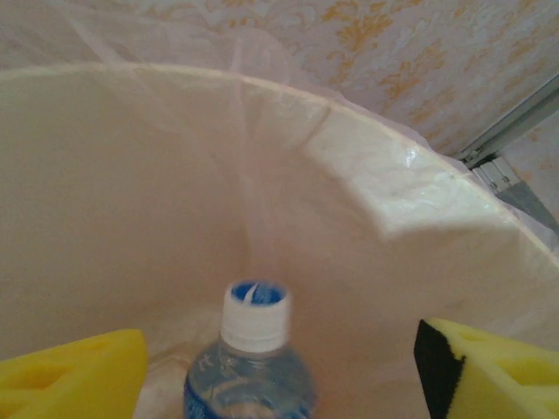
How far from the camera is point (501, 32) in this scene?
24.5cm

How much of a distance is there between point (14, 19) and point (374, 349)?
0.194 metres

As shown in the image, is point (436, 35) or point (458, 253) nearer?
point (458, 253)

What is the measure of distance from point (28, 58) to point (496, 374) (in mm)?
146

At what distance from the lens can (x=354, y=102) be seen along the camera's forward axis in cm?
23.6

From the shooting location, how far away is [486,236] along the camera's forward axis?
0.106m

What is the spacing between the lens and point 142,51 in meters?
0.122

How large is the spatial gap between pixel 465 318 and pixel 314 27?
134mm

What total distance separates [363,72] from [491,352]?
177 millimetres

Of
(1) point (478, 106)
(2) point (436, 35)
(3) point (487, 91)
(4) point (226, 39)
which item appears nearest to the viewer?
(4) point (226, 39)

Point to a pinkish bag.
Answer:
(130, 192)

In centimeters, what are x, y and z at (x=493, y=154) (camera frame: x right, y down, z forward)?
(35.4, -9.1, 55.1)

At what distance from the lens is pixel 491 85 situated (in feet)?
1.123

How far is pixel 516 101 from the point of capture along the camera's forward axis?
45.3 centimetres

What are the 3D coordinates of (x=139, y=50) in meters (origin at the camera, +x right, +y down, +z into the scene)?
(-0.048, -0.057, 0.121)

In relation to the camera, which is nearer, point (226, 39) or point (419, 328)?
point (419, 328)

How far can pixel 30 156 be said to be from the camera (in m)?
0.103

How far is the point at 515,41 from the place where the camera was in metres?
0.272
